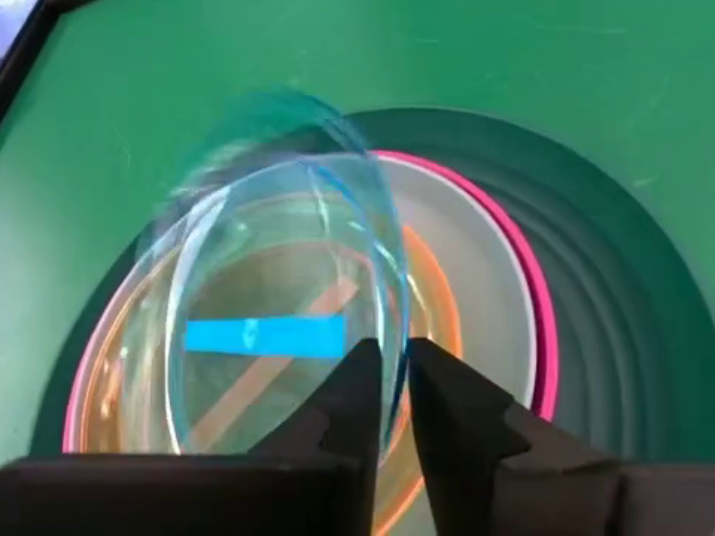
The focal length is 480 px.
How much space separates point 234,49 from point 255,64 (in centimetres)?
3.4

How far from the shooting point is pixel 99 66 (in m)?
0.427

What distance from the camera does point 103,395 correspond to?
0.558ft

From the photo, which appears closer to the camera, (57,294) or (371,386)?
(371,386)

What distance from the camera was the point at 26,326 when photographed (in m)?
0.288

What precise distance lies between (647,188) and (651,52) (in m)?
0.085

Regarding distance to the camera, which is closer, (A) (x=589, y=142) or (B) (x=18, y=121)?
(A) (x=589, y=142)

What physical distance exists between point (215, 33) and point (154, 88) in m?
0.067

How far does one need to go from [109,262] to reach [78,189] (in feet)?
0.293

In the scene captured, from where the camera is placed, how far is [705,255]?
0.613 feet

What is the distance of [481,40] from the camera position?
0.286 m

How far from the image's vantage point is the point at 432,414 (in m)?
0.083

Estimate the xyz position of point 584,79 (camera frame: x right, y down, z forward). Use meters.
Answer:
(0.116, -0.096, 0.248)

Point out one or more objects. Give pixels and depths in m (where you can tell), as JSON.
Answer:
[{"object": "orange translucent plate", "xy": [110, 401], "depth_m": 0.169}, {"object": "small translucent blue plate", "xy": [276, 322]}, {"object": "pink plate", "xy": [547, 331]}, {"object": "dark green plate", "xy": [626, 311], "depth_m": 0.162}]

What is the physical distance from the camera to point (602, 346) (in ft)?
0.518

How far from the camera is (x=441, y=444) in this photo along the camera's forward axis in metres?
0.079

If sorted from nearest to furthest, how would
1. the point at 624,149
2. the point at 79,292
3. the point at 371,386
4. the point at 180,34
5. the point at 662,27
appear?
the point at 371,386 < the point at 624,149 < the point at 662,27 < the point at 79,292 < the point at 180,34

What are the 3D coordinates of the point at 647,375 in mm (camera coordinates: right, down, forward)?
(92, 34, 153)
